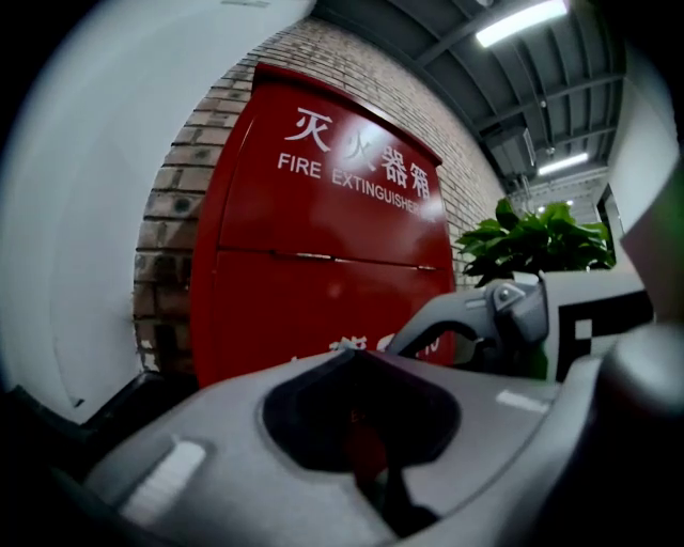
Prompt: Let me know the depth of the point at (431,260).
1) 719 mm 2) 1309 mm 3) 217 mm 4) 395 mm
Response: 3

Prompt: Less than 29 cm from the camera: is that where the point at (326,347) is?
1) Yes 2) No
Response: 1

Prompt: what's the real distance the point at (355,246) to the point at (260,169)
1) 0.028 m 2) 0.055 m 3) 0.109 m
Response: 3

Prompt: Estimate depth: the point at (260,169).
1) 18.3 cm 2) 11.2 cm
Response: 2

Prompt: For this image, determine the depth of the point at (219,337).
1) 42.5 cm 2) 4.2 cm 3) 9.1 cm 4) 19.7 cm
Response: 3

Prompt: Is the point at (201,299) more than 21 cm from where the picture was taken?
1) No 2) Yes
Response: 1

